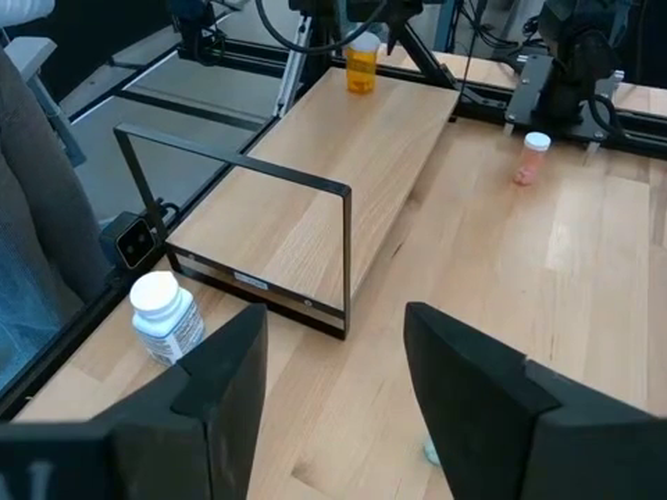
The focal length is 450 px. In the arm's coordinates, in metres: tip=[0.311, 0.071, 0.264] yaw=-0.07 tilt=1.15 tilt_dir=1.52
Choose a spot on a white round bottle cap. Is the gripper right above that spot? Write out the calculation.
White round bottle cap: at (156, 286)
Where the gripper would land: below the picture
Error right in the picture ≈ -0.139 m
Error up in the picture ≈ 0.173 m
Picture right, in the arm's axes = (cos(yaw), sin(yaw)) = (cos(-0.07), sin(-0.07)) = (0.998, -0.070)
Picture up, in the arm's axes = (-sin(yaw), cos(yaw)) = (0.070, 0.998)
Move = error right × picture right + error up × picture up = -0.139 × (0.998, -0.070) + 0.173 × (0.070, 0.998) = (-0.127, 0.182) m
New position = tip + move = (0.311, 0.071) + (-0.127, 0.182) = (0.184, 0.253) m
Length of the move = √((-0.127)² + 0.182²) = 0.222 m
Lined up (within 0.02 m)? 0.222 ≥ 0.02, so no
